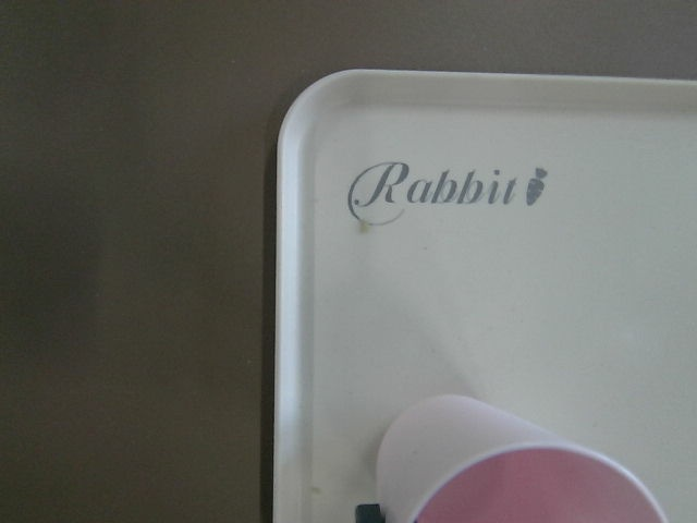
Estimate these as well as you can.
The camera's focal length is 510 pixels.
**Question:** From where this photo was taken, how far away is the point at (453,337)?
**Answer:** roughly 8.5 inches

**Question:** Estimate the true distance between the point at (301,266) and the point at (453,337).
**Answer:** roughly 2.8 inches

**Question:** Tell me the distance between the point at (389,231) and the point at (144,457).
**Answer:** roughly 5.4 inches

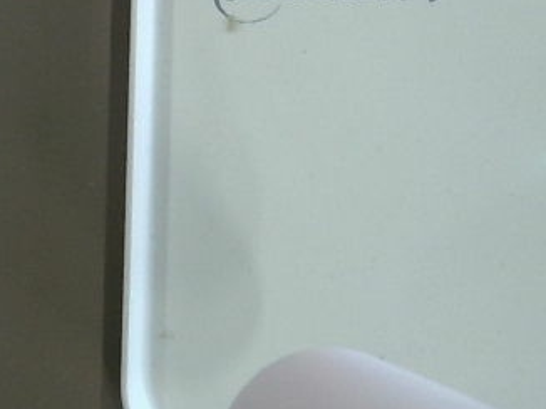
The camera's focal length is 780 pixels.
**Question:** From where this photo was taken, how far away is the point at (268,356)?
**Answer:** roughly 11.1 inches

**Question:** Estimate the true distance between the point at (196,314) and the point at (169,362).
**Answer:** roughly 0.8 inches

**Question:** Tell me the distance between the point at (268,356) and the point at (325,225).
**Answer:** roughly 2.0 inches

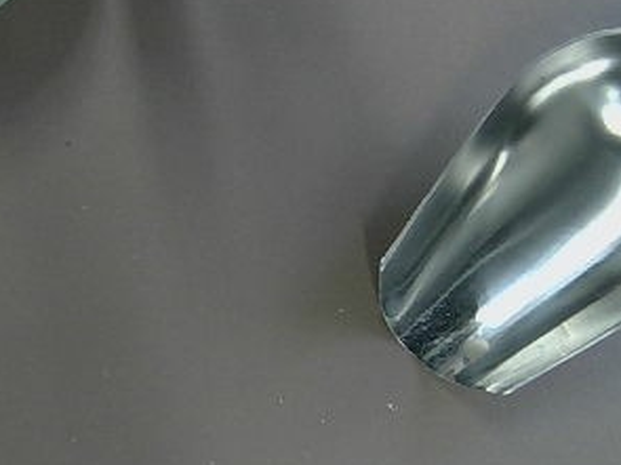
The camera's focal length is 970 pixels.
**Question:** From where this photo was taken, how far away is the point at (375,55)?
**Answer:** roughly 16.1 inches

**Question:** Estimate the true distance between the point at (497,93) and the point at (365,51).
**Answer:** roughly 2.2 inches

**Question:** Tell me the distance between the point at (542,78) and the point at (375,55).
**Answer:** roughly 2.7 inches

